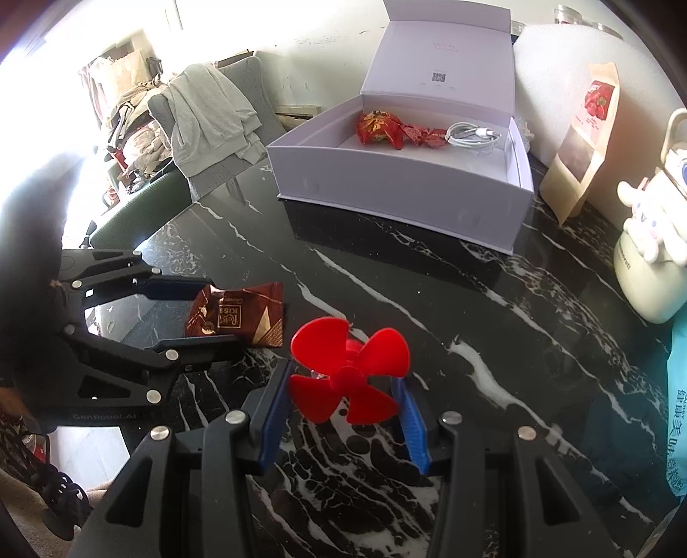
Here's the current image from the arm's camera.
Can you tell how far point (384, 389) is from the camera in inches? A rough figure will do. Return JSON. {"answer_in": 5}
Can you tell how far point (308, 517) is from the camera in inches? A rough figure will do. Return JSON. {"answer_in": 4}
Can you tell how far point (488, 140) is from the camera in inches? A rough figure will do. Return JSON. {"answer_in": 9}
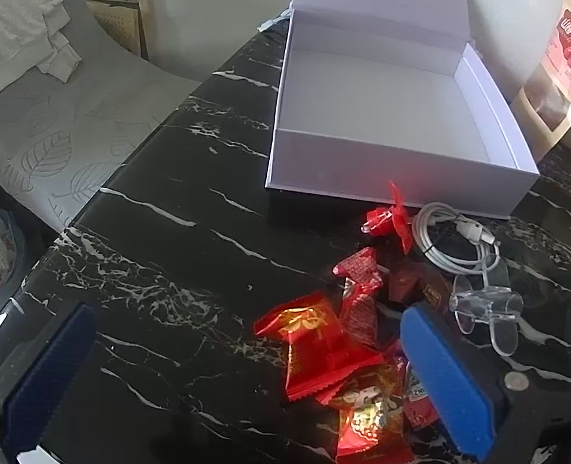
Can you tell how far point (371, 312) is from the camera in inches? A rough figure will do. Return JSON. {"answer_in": 9}
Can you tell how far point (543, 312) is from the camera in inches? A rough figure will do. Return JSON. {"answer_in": 10}
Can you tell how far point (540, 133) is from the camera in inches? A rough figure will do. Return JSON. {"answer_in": 12}
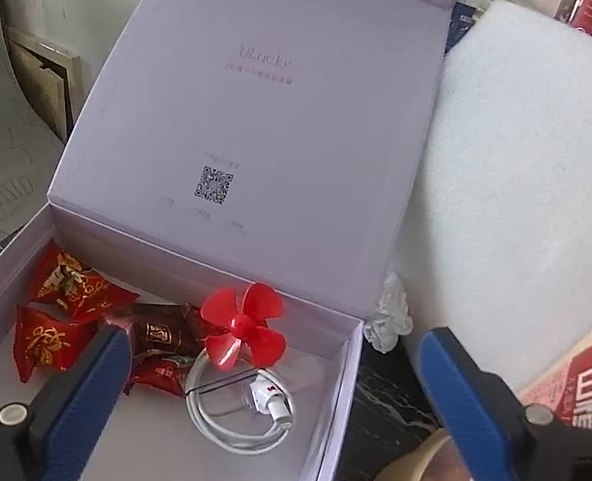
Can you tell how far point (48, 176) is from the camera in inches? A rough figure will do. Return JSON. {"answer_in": 27}
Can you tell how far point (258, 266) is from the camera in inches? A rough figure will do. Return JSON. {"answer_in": 9}
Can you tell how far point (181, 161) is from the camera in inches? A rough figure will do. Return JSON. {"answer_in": 9}
